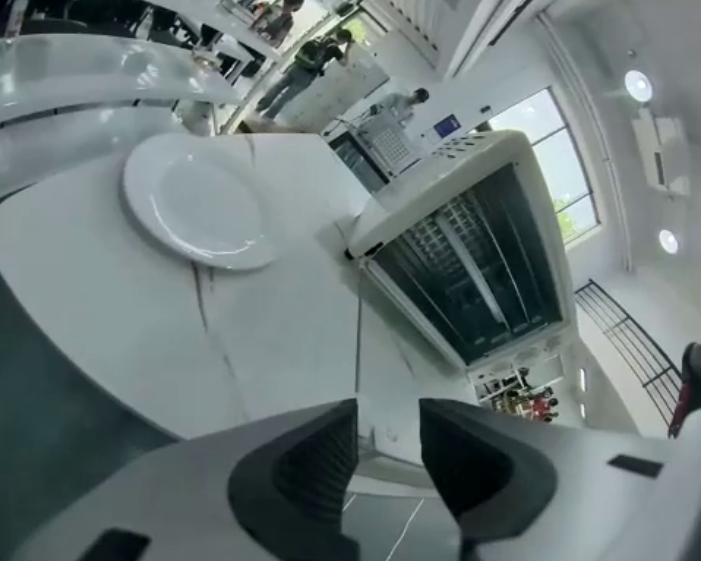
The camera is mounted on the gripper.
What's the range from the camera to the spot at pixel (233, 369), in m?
0.120 metres
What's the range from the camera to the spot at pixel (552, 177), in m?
3.559 metres
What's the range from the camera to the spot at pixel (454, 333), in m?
0.377 metres
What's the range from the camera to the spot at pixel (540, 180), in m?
0.178 metres
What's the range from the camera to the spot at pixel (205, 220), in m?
0.157 metres
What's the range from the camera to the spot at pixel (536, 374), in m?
4.897 metres
